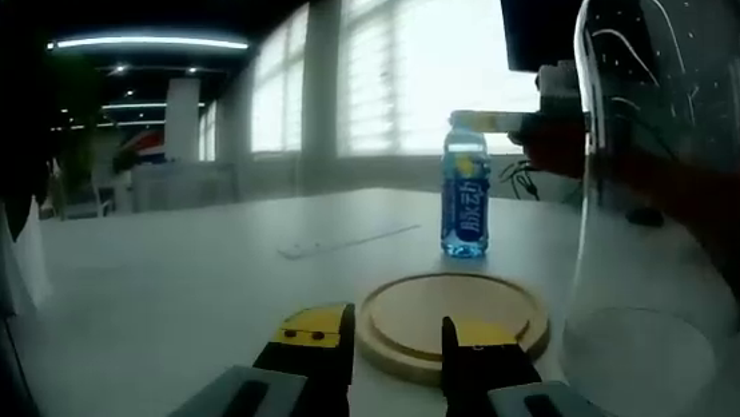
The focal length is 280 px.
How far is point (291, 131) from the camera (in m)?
2.930
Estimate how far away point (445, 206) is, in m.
0.415
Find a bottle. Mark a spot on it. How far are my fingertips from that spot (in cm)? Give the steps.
Where the fingertips would meet: at (400, 297), depth ≈ 12.4 cm
Bottle: at (466, 165), depth ≈ 38.4 cm
Forward = object depth - fingertip depth = 38.4 - 12.4 = 26.0 cm
Right of the fingertips ≈ 8.6 cm
Down from the fingertips ≈ -8.3 cm
Straight-line distance = √(forward² + right² + down²) = √(26.0² + 8.6² + (-8.3)²) = 28.6 cm
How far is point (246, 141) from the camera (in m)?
3.965
